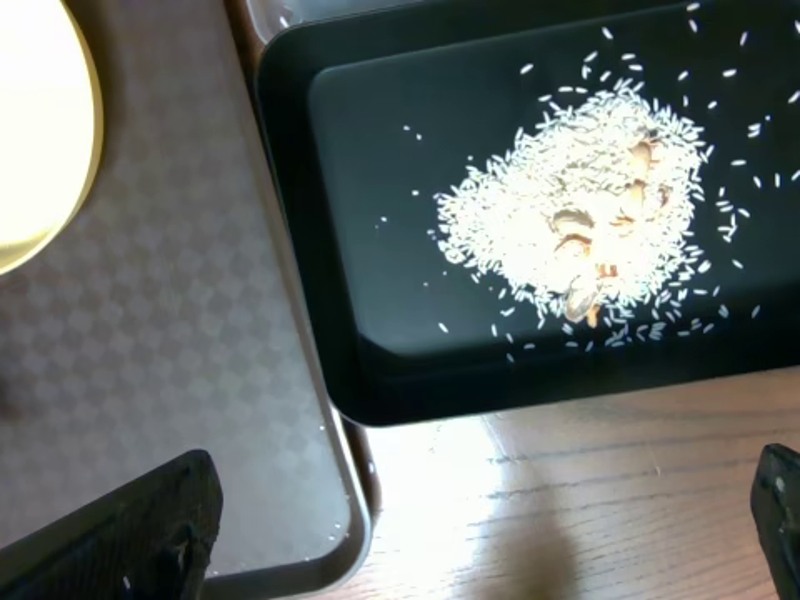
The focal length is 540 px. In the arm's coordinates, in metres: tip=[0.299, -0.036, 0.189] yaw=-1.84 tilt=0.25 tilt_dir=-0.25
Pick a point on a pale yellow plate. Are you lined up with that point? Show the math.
Pale yellow plate: at (22, 80)
Where the gripper would land: (478, 296)
Error right in the image ≈ -0.232 m
Error up in the image ≈ 0.110 m
Image right, in the arm's axes = (cos(yaw), sin(yaw)) = (cos(-1.84), sin(-1.84)) = (-0.266, -0.964)
Image up, in the arm's axes = (-sin(yaw), cos(yaw)) = (0.964, -0.266)
Move = error right * image right + error up * image up = -0.232 * (-0.266, -0.964) + 0.110 * (0.964, -0.266) = (0.168, 0.194) m
New position = tip + move = (0.299, -0.036) + (0.168, 0.194) = (0.467, 0.158) m
Length of the move = sqrt(0.168^2 + 0.194^2) = 0.257 m
Lined up (within 0.02 m)? 0.257 >= 0.02, so no
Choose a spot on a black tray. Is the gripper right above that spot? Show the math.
Black tray: at (415, 65)
Where the gripper would land: (478, 296)
Error right in the image ≈ -0.032 m
Error up in the image ≈ 0.118 m
Image right, in the arm's axes = (cos(yaw), sin(yaw)) = (cos(-1.84), sin(-1.84)) = (-0.266, -0.964)
Image up, in the arm's axes = (-sin(yaw), cos(yaw)) = (0.964, -0.266)
Move = error right * image right + error up * image up = -0.032 * (-0.266, -0.964) + 0.118 * (0.964, -0.266) = (0.122, -0.001) m
New position = tip + move = (0.299, -0.036) + (0.122, -0.001) = (0.421, -0.037) m
Length of the move = sqrt(0.122^2 + (-0.001)^2) = 0.122 m
Lined up (within 0.02 m)? 0.122 >= 0.02, so no
